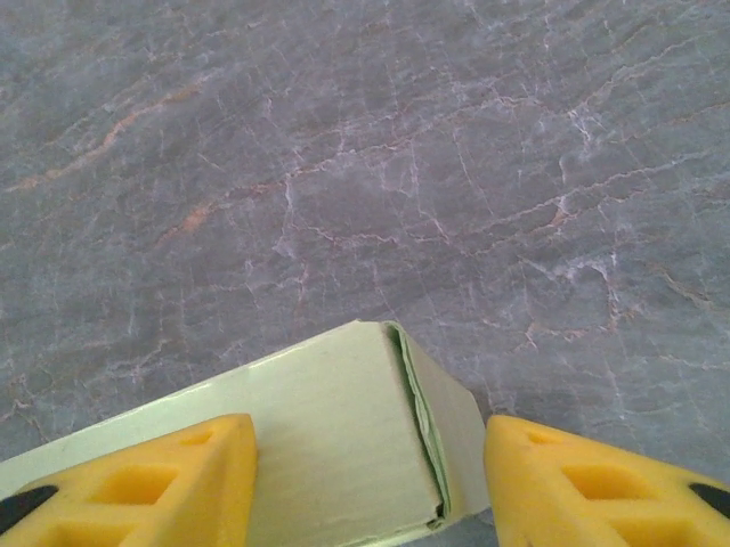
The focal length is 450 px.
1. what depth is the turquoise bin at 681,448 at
I can't find the turquoise bin in this picture.
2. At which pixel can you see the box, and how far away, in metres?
331,445, 0.088 m
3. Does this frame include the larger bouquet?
no
